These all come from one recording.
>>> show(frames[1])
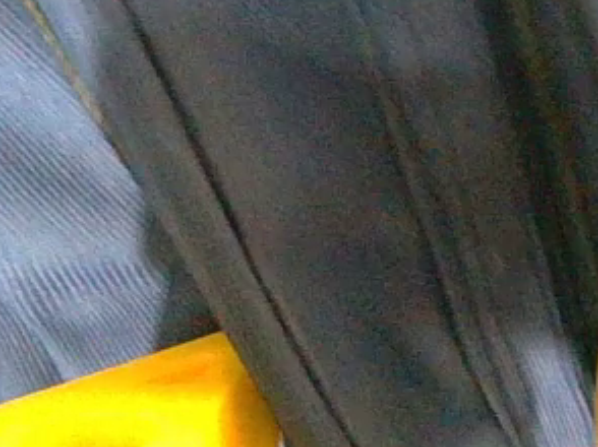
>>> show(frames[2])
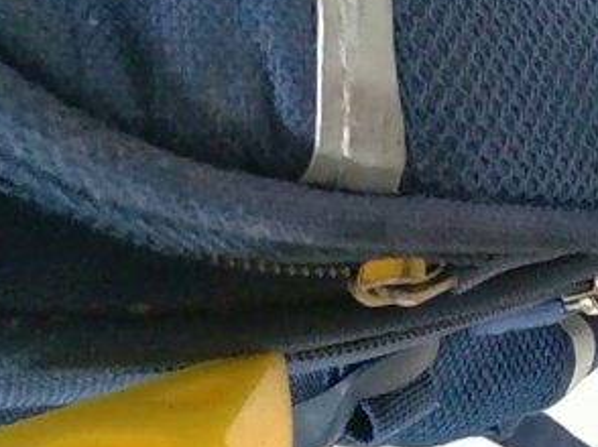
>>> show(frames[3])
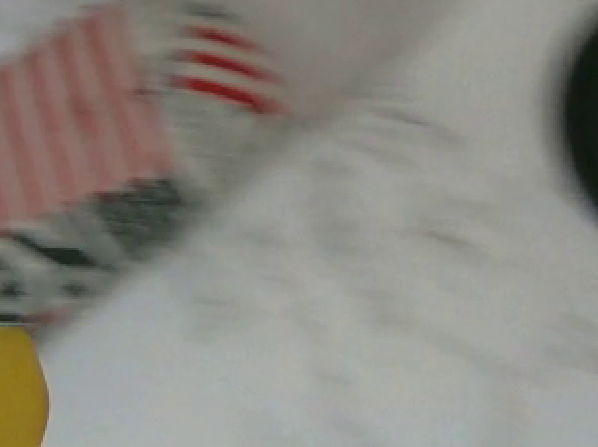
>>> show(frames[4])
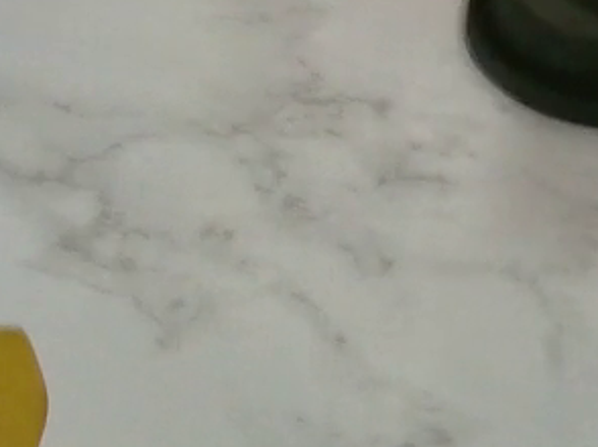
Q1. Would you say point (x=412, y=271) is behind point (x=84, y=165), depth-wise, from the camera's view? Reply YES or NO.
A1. NO

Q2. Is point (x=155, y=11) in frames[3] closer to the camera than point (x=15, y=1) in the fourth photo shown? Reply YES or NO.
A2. YES

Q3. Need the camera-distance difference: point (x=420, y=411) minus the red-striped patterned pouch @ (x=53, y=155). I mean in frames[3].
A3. about 3.3 centimeters

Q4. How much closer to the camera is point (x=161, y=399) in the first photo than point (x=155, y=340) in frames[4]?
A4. 11.5 centimeters

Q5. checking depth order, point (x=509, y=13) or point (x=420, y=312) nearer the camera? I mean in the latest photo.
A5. point (x=420, y=312)

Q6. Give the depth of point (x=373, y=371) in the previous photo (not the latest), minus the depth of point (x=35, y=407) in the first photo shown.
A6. 15.3 centimeters

